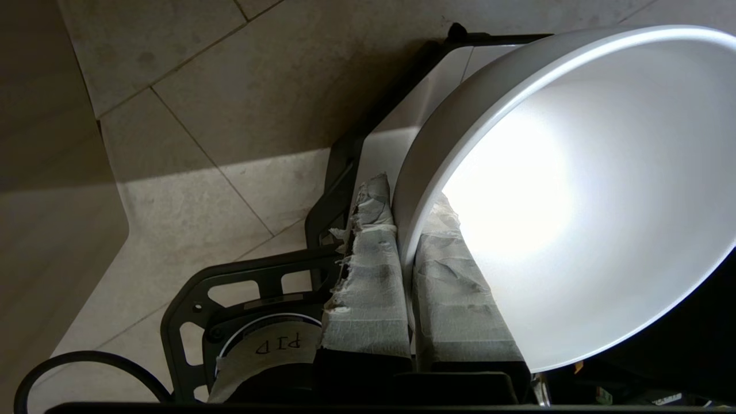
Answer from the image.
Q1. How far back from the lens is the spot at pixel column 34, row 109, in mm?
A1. 410

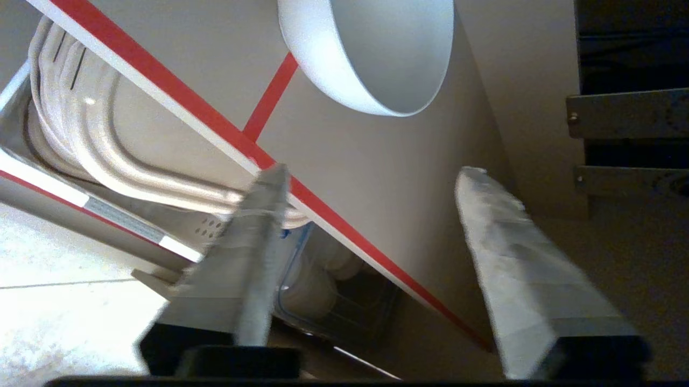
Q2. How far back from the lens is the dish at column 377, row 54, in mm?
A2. 201

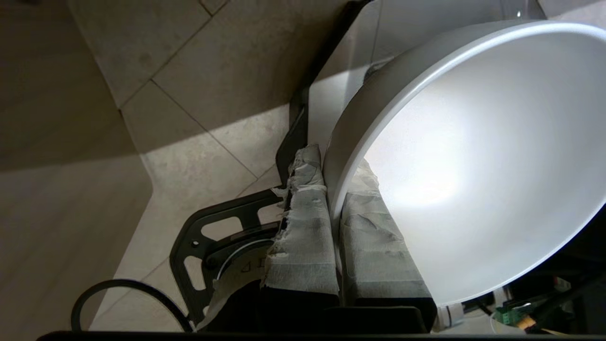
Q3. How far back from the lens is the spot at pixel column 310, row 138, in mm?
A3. 526

